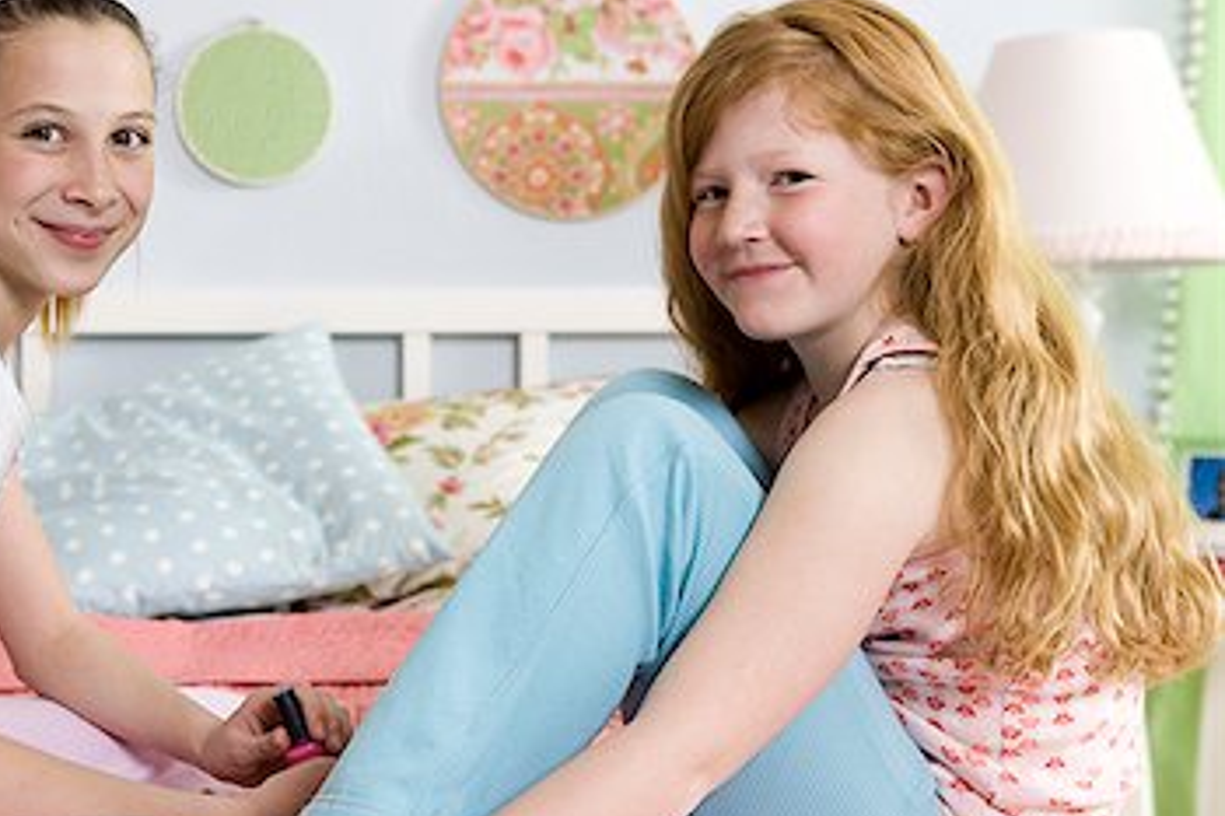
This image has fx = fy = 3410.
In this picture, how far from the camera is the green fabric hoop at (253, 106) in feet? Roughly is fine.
13 ft

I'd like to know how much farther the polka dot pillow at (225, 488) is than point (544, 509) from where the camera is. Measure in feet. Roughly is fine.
4 ft

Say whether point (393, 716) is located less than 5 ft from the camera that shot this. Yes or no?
no

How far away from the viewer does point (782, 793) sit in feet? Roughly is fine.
8 ft

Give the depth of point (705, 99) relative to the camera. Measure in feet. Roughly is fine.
9 ft

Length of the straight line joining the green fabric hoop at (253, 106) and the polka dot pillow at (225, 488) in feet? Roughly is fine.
2 ft

